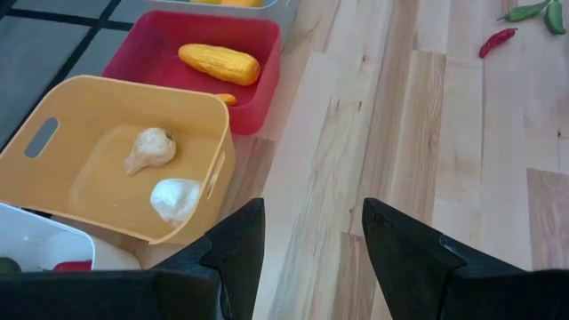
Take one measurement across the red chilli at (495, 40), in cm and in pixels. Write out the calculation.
Real size: about 5.7 cm
Edges: (478, 54), (514, 27)
Size in pixels = sqrt((514 - 478)^2 + (54 - 27)^2) = 45 px
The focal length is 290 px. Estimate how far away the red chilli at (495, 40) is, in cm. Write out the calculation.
Distance = focal length * real size / size in pixels = 290 * 5.7 / 45 = 36.7 cm
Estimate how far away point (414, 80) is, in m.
0.360
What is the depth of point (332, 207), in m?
0.299
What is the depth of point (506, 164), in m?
0.302
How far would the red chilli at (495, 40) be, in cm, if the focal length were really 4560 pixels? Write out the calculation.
Distance = focal length * real size / size in pixels = 4560 * 5.7 / 45 = 577.6 cm
